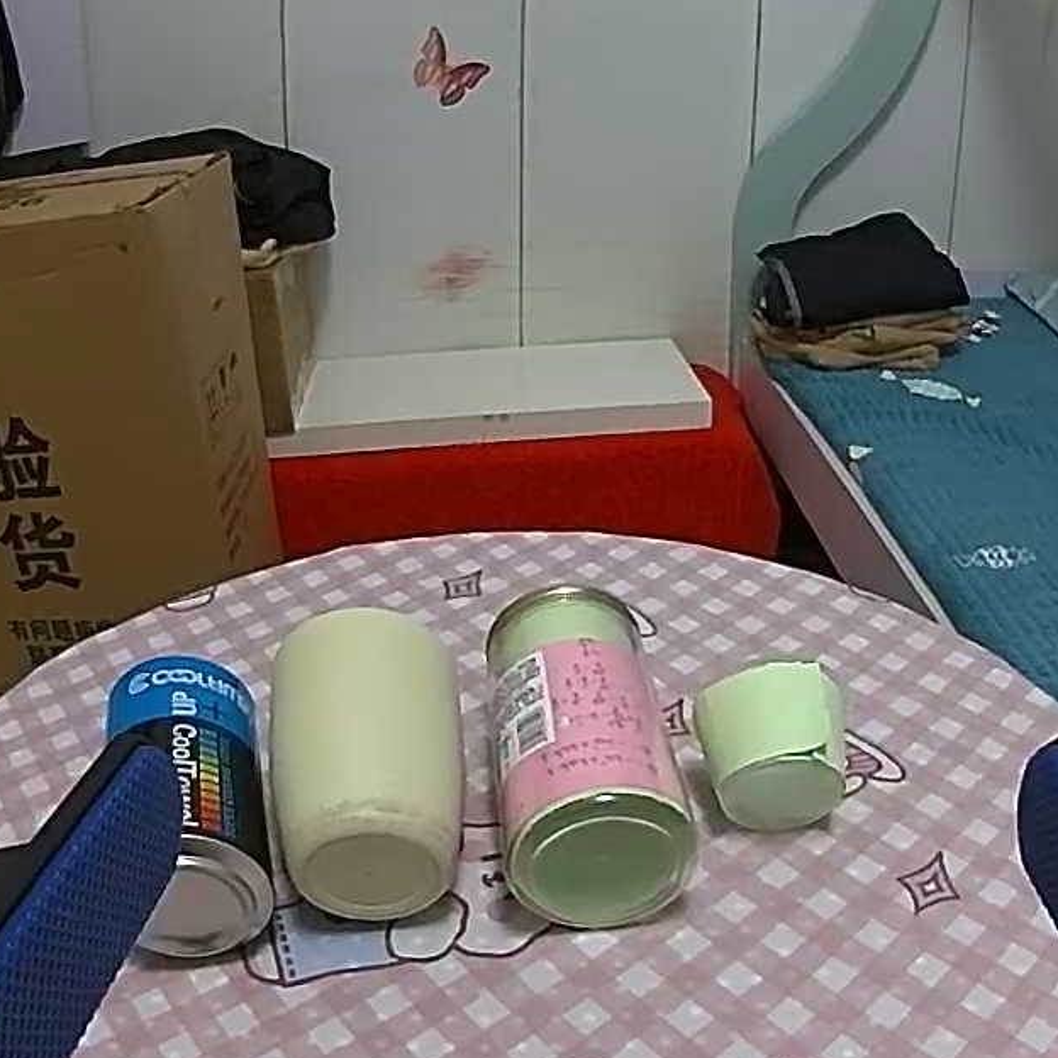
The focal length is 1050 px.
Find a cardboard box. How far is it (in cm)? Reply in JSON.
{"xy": [285, 280], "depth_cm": 150.5}
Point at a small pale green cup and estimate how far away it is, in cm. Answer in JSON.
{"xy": [767, 724], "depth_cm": 38.1}
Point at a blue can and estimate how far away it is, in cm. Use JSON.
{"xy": [192, 709], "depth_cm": 36.9}
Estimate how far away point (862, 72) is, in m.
1.688
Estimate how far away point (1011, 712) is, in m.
0.458
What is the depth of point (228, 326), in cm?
123.2
